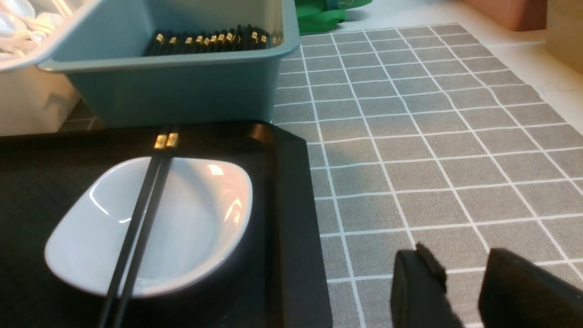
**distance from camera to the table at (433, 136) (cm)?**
Around 39.8 centimetres.

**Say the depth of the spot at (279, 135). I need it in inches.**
Around 14.1 inches.

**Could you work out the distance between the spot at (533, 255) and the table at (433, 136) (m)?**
Around 0.148 metres.

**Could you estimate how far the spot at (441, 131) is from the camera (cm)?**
Around 40.5 centimetres.

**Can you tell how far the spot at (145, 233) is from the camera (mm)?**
Around 270 millimetres.

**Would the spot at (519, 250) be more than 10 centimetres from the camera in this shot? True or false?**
True.

